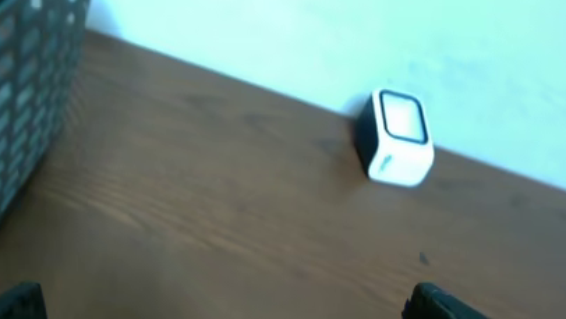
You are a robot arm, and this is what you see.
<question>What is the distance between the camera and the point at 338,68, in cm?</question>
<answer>Close to 72.6 cm.</answer>
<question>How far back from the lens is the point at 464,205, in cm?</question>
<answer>70.3 cm, roughly.</answer>
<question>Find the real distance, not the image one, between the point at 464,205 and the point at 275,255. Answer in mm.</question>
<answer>346 mm</answer>
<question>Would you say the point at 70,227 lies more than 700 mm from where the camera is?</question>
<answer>no</answer>
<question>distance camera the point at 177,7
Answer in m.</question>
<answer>0.664 m, roughly.</answer>
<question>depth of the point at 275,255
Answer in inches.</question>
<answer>The camera is 19.3 in from the point at 275,255.</answer>
